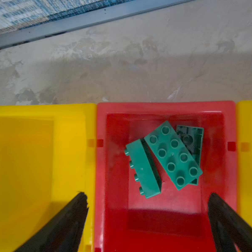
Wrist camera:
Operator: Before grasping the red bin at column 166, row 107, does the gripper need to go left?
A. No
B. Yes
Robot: A
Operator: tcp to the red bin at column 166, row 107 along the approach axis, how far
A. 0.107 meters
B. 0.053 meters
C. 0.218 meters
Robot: B
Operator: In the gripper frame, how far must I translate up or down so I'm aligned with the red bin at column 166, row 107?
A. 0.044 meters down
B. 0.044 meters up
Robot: B
